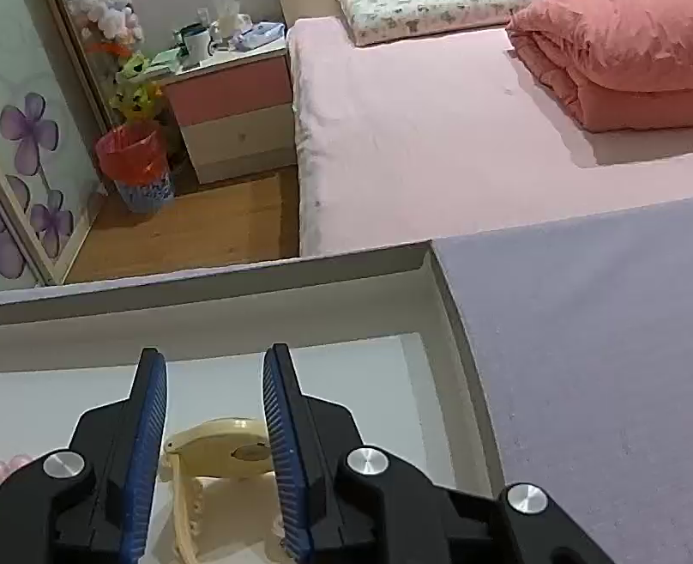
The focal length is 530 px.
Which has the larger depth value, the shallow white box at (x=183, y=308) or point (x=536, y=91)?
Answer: Point (x=536, y=91).
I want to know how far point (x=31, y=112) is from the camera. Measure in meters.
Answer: 1.497 meters.
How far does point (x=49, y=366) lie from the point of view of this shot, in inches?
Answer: 10.3 inches.
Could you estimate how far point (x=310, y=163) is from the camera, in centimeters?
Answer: 105.3 centimeters.
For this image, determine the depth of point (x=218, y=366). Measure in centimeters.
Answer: 25.0 centimeters.
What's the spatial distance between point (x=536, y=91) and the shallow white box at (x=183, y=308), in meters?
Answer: 1.111 meters.
